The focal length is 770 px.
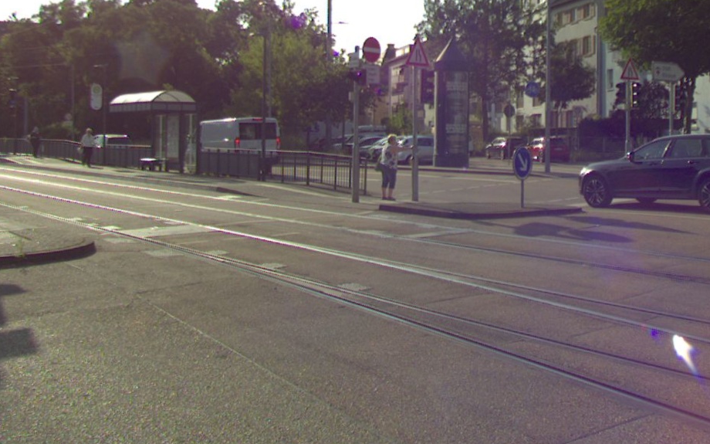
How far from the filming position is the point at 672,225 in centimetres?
1234

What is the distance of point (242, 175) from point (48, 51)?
52.5 m

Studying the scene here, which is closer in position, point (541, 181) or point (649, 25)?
point (541, 181)

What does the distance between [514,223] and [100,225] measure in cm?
710

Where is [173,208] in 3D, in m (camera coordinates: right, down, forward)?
(-3.80, -0.30, 16.70)

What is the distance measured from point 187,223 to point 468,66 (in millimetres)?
20488

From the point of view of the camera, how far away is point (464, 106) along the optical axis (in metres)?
31.8

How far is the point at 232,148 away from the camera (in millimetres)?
30245

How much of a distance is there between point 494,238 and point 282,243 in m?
3.10

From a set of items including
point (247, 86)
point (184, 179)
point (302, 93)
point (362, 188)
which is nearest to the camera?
point (362, 188)

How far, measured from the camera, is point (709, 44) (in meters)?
32.6

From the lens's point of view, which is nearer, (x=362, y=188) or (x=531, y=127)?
(x=362, y=188)

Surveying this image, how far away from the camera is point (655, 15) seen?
32.0m

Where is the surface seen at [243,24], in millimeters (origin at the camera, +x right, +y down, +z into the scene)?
(-11002, -19027, 75723)

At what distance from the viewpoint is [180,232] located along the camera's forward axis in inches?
490

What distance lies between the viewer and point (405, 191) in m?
22.7

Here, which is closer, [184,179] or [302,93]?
[184,179]

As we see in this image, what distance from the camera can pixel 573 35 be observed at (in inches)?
2479

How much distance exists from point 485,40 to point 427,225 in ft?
155

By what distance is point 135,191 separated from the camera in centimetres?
2248

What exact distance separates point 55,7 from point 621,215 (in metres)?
68.5

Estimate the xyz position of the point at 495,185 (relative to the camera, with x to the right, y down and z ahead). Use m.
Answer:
(4.42, -1.10, 23.77)

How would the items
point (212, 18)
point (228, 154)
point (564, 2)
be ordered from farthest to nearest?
point (212, 18) → point (564, 2) → point (228, 154)
